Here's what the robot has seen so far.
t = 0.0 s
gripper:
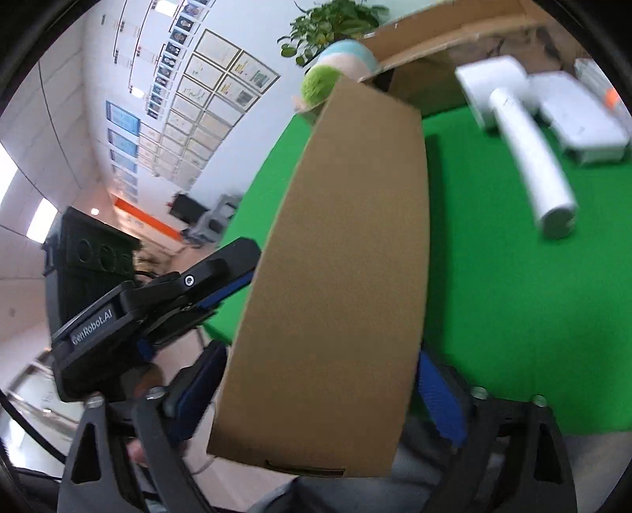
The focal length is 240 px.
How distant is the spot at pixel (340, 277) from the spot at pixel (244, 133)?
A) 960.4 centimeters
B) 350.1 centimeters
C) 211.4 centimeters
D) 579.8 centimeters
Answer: C) 211.4 centimeters
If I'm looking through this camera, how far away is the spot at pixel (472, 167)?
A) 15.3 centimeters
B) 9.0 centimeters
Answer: A) 15.3 centimeters
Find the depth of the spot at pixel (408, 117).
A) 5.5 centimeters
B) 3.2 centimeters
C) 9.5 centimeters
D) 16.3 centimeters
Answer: D) 16.3 centimeters
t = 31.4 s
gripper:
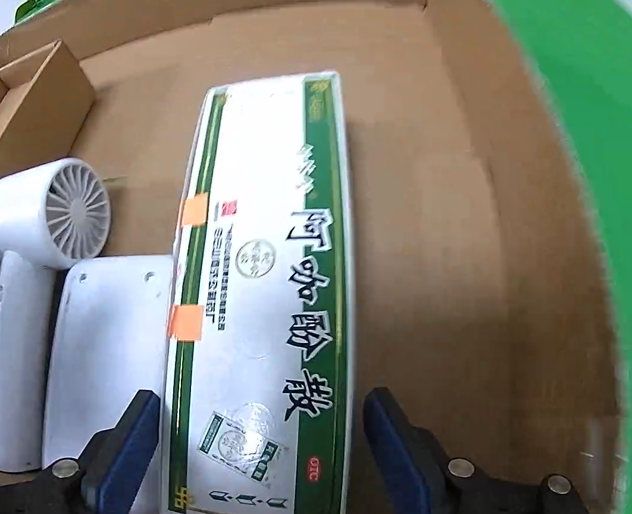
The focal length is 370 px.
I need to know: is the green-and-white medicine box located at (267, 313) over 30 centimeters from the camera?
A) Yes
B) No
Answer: B) No
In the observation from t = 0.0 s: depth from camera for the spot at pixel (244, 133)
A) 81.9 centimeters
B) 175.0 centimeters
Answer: B) 175.0 centimeters
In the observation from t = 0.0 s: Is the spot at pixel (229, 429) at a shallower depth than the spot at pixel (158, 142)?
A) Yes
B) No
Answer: A) Yes
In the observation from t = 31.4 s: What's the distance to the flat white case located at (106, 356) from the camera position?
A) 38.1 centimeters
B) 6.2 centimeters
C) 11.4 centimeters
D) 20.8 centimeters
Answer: C) 11.4 centimeters
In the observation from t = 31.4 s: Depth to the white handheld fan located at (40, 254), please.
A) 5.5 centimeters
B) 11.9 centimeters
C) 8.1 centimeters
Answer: B) 11.9 centimeters
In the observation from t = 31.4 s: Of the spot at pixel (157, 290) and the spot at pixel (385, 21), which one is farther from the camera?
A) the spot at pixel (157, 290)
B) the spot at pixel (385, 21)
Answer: B) the spot at pixel (385, 21)
